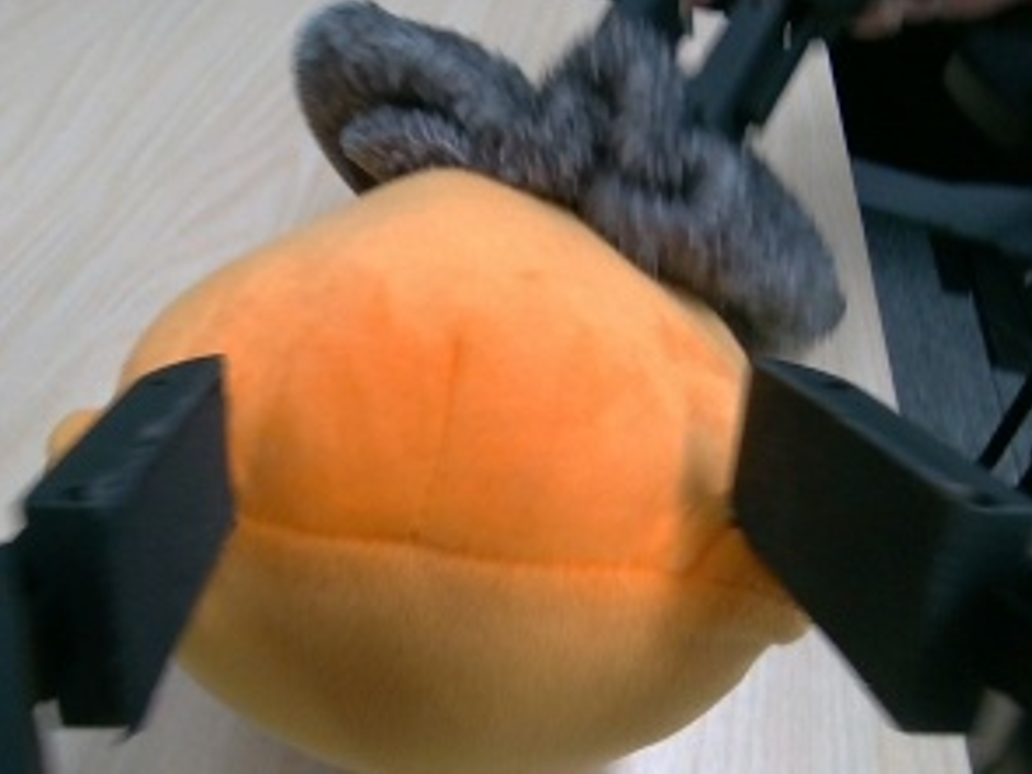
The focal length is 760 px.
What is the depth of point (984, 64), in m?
0.295
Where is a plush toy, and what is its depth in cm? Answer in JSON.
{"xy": [491, 604], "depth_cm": 8.9}
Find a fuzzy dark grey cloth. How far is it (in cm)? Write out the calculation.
Pixel: (418, 99)
Edges: (304, 28), (820, 236)
Size in pixels = √((820 − 304)² + (236 − 28)²) = 556 px
True size ≈ 12.0 cm
Distance from the camera = focal length × true size ÷ size in pixels = 760 × 12.0 ÷ 556 = 16.4 cm
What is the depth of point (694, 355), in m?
0.104
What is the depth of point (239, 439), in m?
0.094
